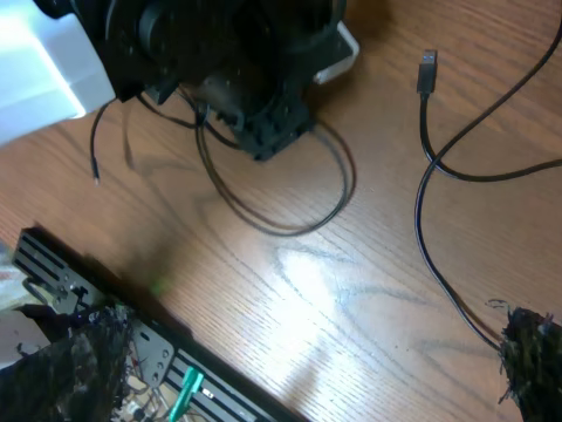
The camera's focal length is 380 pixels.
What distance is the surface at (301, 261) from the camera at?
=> 0.430 m
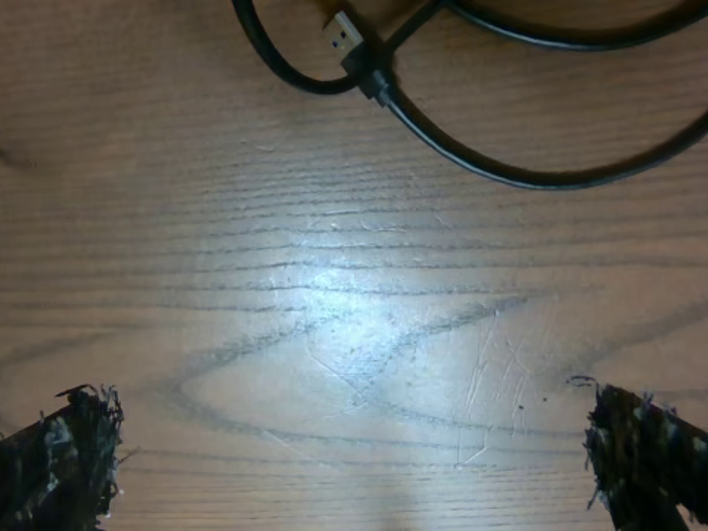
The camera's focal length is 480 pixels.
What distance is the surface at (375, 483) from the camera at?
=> 0.253 m
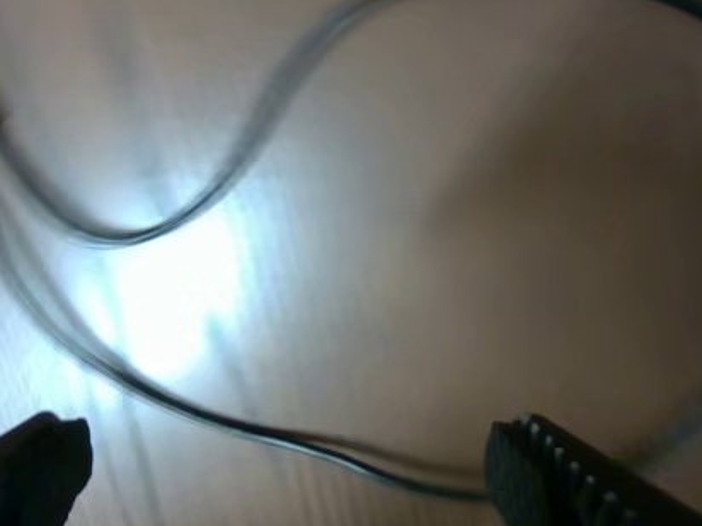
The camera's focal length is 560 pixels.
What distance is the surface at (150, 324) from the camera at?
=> 0.232 m
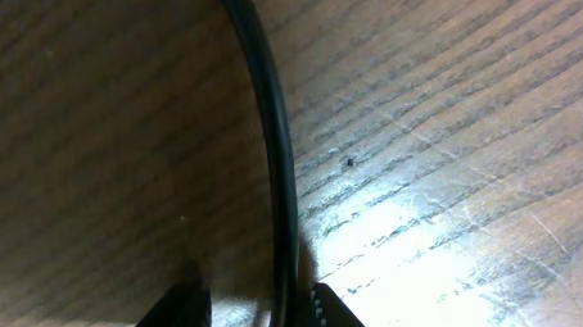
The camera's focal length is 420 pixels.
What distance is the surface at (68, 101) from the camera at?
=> 0.074 m
